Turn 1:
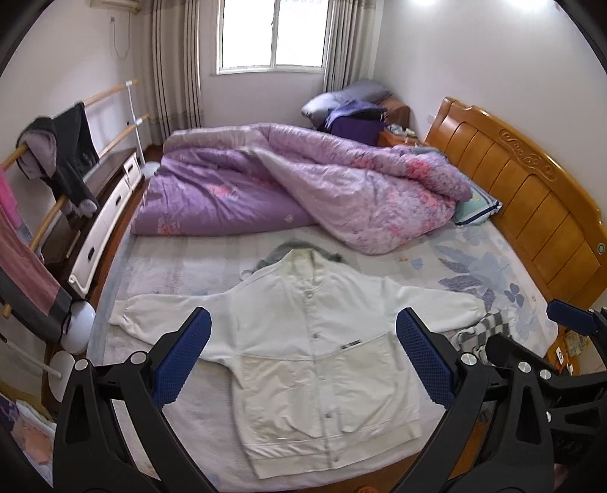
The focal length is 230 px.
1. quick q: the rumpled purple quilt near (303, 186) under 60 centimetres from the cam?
nope
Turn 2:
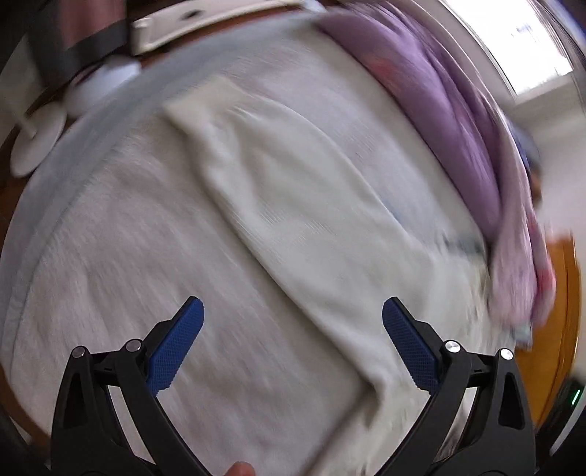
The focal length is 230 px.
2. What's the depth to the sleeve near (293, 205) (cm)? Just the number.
24.4
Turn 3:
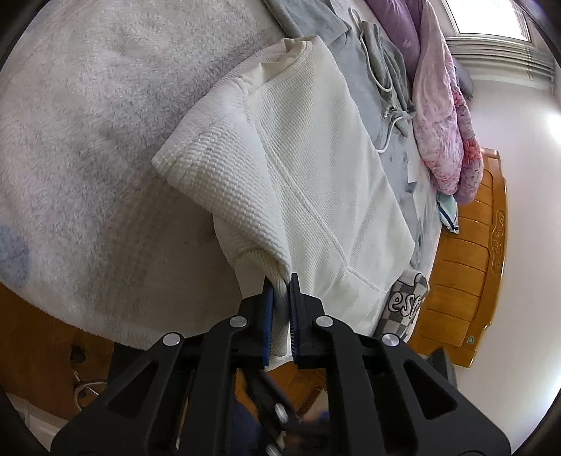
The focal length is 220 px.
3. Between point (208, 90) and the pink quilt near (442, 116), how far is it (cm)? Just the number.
85.5
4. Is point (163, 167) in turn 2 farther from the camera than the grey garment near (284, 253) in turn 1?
nope
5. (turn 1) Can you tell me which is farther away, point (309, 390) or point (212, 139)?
point (212, 139)
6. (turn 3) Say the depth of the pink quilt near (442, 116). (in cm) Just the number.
56.9
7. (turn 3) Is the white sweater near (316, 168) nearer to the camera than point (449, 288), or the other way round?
white sweater near (316, 168)
